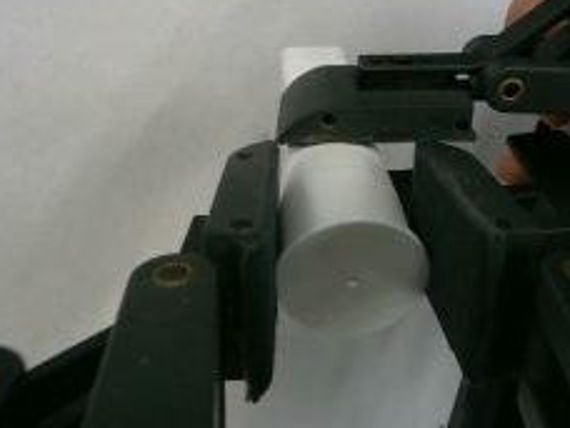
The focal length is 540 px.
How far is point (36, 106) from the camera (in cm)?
18.1
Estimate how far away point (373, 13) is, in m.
0.238
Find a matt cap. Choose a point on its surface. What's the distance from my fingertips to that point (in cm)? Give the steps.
Where the fingertips would meet: pixel (348, 184), depth ≈ 11.4 cm
Matt cap: pixel (351, 266), depth ≈ 8.4 cm
Ahead = object depth − fingertip depth = 8.4 − 11.4 = -3.0 cm
Right of the fingertips ≈ -0.2 cm
Down from the fingertips ≈ 1.1 cm
Total distance = √(ahead² + right² + down²) = √((-3.0)² + (-0.2)² + 1.1²) = 3.2 cm
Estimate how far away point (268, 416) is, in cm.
17.4
